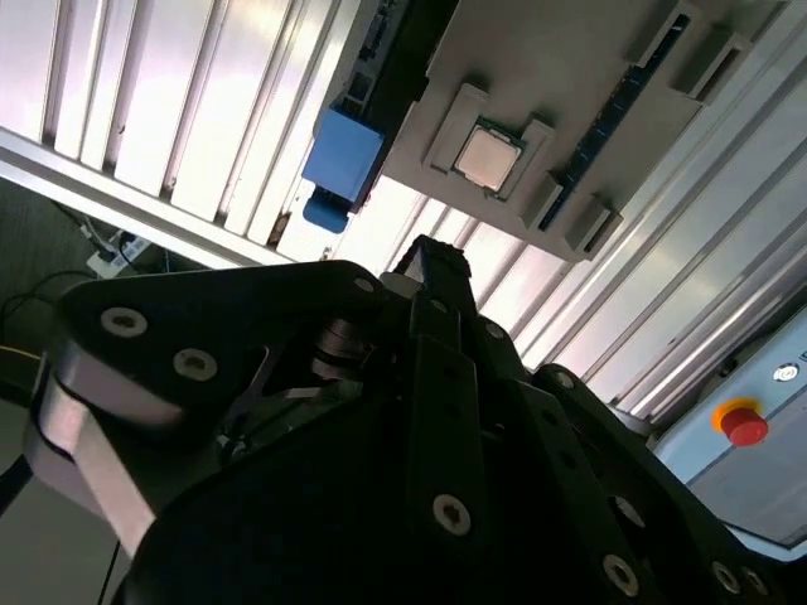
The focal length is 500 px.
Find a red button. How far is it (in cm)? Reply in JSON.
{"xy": [744, 427], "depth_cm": 37.3}
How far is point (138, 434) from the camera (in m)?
0.07
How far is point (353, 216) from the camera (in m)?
0.35
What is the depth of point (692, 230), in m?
0.35
